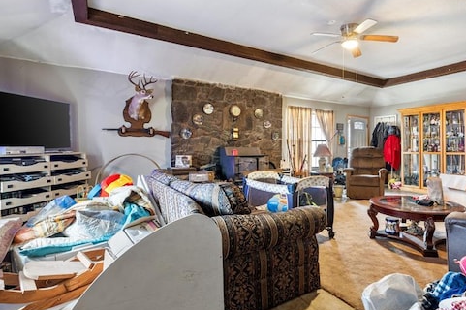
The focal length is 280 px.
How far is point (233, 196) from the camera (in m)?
1.90
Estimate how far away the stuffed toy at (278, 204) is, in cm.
315.6
